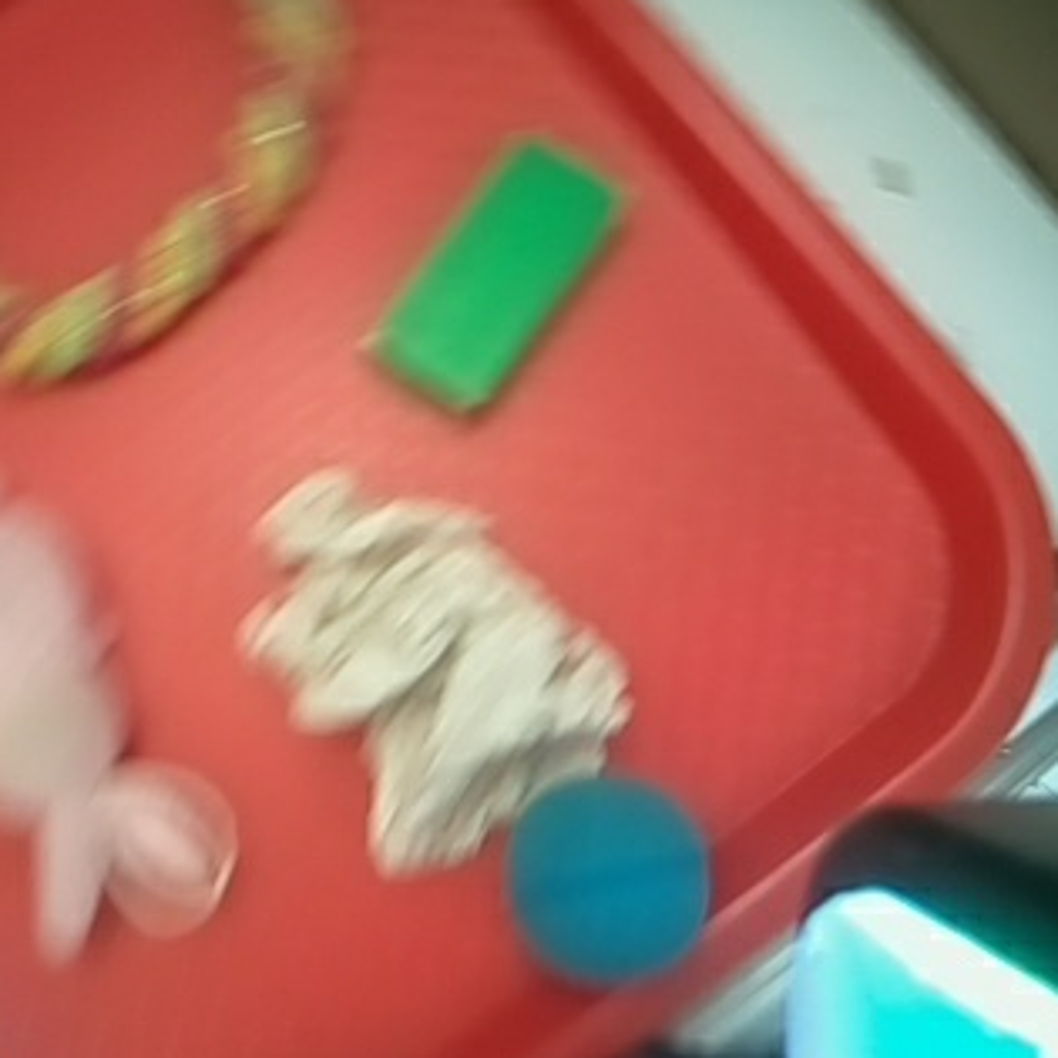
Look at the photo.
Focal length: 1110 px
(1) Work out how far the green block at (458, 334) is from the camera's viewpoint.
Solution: around 0.25m
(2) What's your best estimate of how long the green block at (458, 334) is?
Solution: around 0.06m
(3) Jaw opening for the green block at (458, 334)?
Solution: around 0.03m
